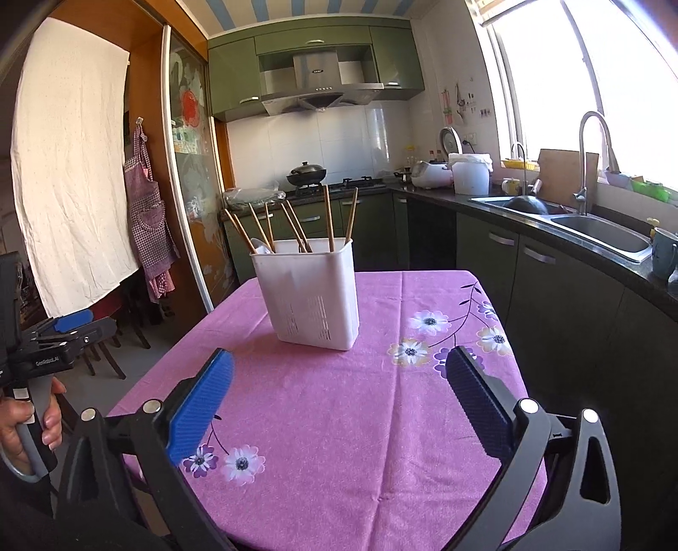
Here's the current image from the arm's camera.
<question>What is the depth value of the spot at pixel (454, 233)? Use centimeters. Answer in a sentence.</question>
<answer>The camera's distance to the spot at pixel (454, 233) comes out to 107 cm.</answer>
<question>For this image, is the camera closer to the spot at pixel (421, 101) or not, when compared with the spot at pixel (452, 96)? Write 1 for yes and 0 for no.</question>
<answer>0</answer>
<question>How much further from the lens than the spot at pixel (412, 485) is the spot at pixel (353, 97)? Use centimeters. Answer in a sentence.</question>
<answer>The distance from the camera to the spot at pixel (353, 97) exceeds that to the spot at pixel (412, 485) by 160 cm.</answer>
<question>Please report the distance between the lens and the spot at pixel (457, 304). Use centimeters. Answer in a sentence.</question>
<answer>Judging by eye, the spot at pixel (457, 304) is 45 cm from the camera.</answer>
